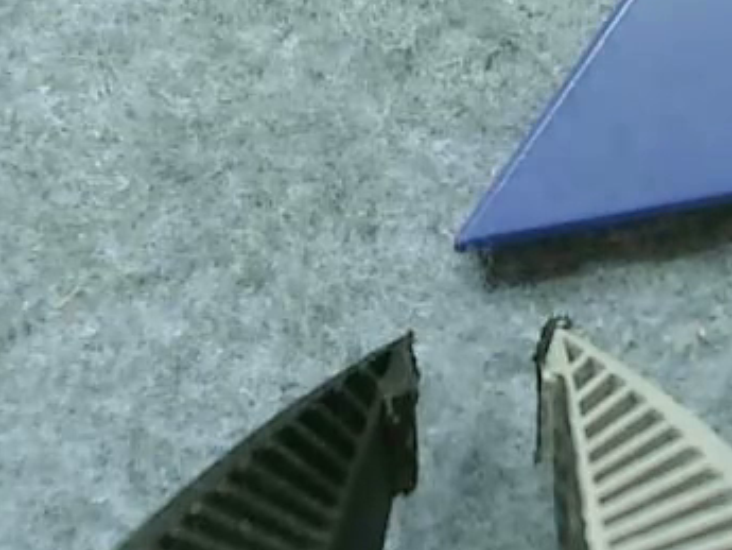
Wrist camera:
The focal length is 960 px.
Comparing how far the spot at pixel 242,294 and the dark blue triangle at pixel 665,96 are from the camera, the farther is the spot at pixel 242,294.
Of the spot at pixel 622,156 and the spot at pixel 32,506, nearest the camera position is the spot at pixel 622,156.
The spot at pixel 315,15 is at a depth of 14.3 centimetres.
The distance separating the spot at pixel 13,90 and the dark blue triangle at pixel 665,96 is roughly 10.0 centimetres.
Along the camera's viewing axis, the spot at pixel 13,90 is 15.5 centimetres out.
